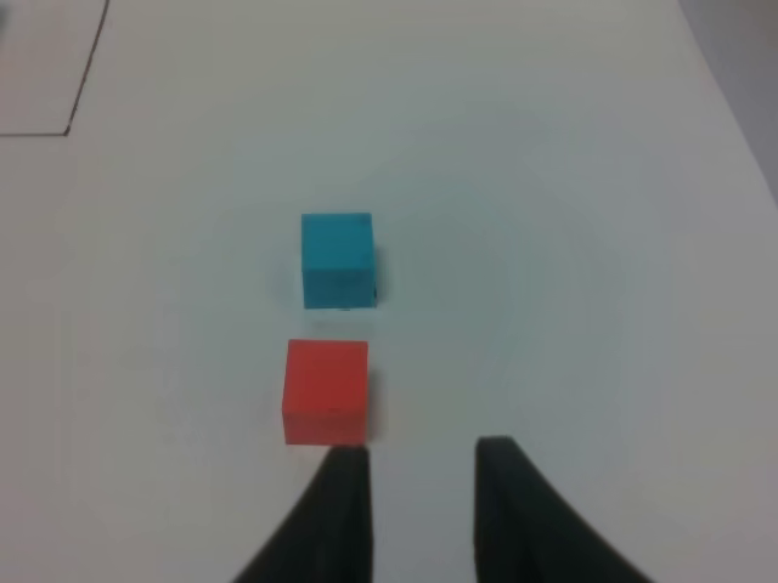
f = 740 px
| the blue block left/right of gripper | left |
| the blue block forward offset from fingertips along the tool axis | 0.286 m |
